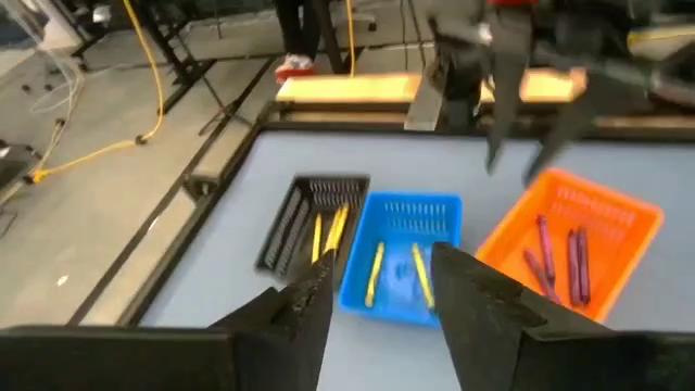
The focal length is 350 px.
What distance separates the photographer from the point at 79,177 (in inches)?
92.13

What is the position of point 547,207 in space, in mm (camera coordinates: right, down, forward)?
(233, 11, 413)

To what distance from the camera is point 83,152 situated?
254.7 centimetres

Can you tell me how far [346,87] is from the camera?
2.298ft

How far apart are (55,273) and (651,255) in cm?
236.7

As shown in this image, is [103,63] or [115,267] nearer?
[115,267]

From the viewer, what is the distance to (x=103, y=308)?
146.7cm

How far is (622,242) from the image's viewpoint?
364 millimetres

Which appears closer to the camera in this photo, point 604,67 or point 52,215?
point 604,67

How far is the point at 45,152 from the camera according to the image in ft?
8.85

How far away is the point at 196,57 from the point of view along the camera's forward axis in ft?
10.41

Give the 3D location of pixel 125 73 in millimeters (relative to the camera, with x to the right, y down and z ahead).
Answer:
(-2150, -1198, 3325)

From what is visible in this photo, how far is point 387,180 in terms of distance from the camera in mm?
523

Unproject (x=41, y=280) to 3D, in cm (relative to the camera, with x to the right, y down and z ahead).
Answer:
(-159.7, 42.5, 179.9)

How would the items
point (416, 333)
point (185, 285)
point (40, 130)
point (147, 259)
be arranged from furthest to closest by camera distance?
point (40, 130), point (147, 259), point (185, 285), point (416, 333)

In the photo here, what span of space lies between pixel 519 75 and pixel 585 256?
0.25 m

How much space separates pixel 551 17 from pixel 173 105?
291.1cm

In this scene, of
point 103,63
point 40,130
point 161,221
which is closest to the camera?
point 161,221

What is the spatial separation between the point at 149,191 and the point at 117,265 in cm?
53.4

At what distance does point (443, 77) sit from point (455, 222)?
207 millimetres

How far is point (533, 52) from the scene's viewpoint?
0.695 ft

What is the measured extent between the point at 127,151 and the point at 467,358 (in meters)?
2.81

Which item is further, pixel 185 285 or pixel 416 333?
pixel 185 285
